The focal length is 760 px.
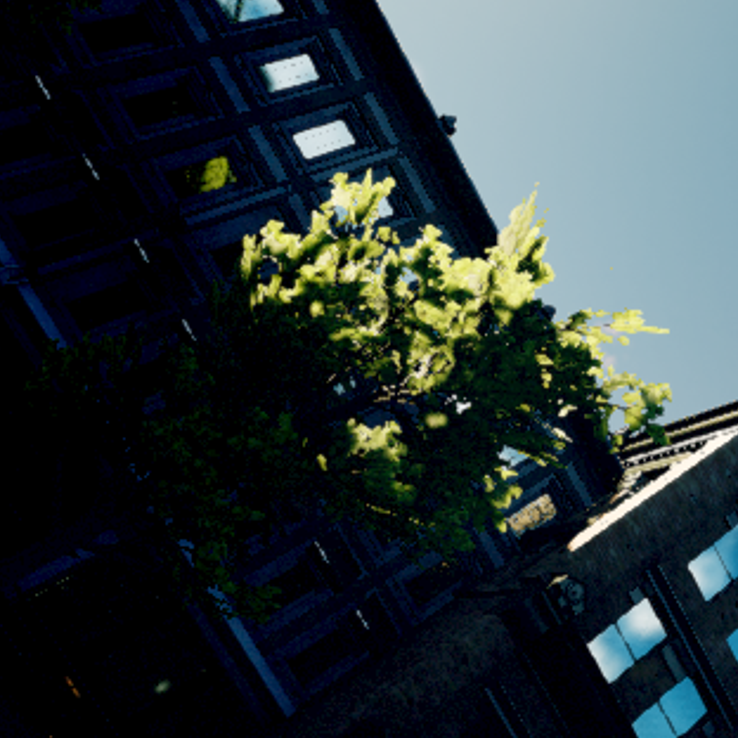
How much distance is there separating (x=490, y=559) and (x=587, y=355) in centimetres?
812

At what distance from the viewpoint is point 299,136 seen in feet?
62.5

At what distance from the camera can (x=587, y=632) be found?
13.0m

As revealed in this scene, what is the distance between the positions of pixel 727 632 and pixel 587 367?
25.1 feet

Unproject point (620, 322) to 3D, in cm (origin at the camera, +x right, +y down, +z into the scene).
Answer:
(325, -56, 954)

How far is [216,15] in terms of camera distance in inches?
758

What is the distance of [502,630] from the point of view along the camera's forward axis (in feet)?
40.7

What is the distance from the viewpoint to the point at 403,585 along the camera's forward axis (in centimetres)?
1647

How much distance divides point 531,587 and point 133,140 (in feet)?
40.2

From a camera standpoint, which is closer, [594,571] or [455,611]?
[594,571]

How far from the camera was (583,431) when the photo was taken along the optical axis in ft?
61.0

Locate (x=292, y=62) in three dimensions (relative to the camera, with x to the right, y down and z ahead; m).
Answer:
(-1.46, -6.68, 19.54)

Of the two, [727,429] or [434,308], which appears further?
[727,429]

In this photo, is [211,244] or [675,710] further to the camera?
[211,244]

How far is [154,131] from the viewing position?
18.1 m

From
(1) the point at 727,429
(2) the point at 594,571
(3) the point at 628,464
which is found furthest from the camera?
(3) the point at 628,464

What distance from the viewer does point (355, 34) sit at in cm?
2000

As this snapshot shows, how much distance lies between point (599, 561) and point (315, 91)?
41.7 feet

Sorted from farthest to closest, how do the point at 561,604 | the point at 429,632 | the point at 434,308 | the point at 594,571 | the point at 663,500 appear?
the point at 429,632 > the point at 663,500 > the point at 594,571 > the point at 561,604 > the point at 434,308

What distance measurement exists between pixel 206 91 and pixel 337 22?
375cm

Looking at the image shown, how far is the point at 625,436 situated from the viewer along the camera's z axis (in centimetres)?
2024

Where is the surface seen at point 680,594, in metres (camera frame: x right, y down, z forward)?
(6.20, 4.47, 13.75)

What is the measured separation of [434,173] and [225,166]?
479 centimetres
